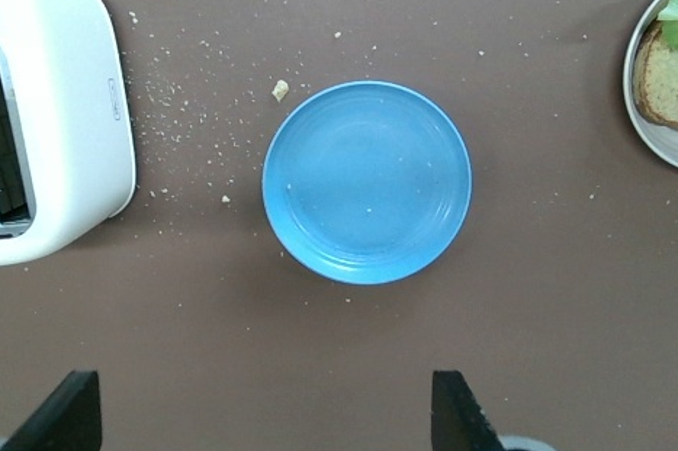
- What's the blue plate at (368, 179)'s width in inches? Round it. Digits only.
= 8
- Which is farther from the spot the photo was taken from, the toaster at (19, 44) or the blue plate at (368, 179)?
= blue plate
